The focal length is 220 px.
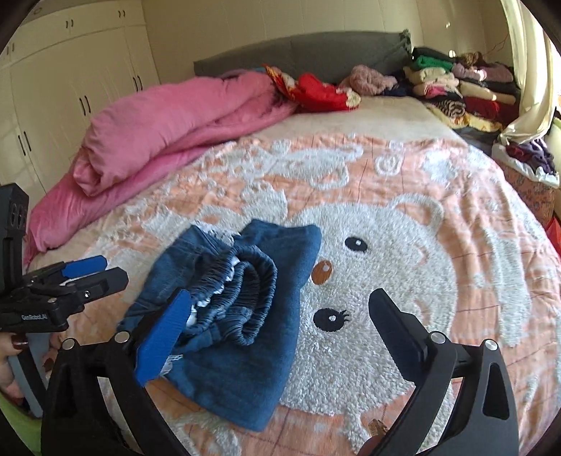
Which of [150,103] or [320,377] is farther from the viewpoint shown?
[150,103]

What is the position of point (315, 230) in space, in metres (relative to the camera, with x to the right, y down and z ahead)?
(0.043, 0.003, 0.269)

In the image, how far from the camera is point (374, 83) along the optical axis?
1.23 metres

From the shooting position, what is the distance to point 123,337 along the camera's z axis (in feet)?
0.20

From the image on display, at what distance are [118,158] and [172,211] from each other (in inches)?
9.43

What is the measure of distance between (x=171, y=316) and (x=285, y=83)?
1.21m

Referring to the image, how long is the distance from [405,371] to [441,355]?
0.02 meters

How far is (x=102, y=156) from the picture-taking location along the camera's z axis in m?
0.41

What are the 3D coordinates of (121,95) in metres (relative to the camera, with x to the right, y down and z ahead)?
(-1.816, -1.520, 1.701)

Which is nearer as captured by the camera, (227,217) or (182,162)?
(227,217)

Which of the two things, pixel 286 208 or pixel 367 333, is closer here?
pixel 367 333

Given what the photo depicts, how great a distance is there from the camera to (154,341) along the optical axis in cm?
6.8

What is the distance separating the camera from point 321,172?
1.355 feet

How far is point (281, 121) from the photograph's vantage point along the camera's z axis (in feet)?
2.95

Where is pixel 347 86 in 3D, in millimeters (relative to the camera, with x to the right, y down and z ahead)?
(501, -1058, 1361)

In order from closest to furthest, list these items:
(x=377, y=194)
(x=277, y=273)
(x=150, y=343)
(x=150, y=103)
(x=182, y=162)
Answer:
(x=150, y=343) → (x=277, y=273) → (x=377, y=194) → (x=150, y=103) → (x=182, y=162)

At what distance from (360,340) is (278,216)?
0.22 meters

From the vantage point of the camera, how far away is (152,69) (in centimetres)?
197.1

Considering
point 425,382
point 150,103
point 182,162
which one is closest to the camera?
point 425,382

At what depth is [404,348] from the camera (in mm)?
67

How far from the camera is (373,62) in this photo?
4.423 feet

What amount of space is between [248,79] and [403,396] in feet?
3.61

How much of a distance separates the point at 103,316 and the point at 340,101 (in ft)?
3.61
